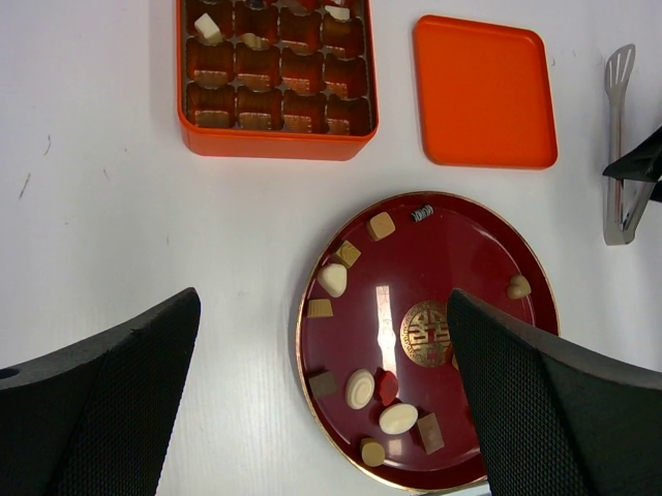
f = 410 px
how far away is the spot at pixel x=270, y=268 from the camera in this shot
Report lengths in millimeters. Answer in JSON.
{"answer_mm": 400}
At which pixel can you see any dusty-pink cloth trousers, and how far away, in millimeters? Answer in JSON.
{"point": null, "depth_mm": null}
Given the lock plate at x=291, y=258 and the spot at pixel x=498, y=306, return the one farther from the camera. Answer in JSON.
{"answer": null}
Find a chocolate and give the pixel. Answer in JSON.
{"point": [333, 280]}
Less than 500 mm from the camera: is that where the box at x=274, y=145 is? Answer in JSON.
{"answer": true}
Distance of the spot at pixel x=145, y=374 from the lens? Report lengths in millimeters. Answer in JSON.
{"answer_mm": 104}
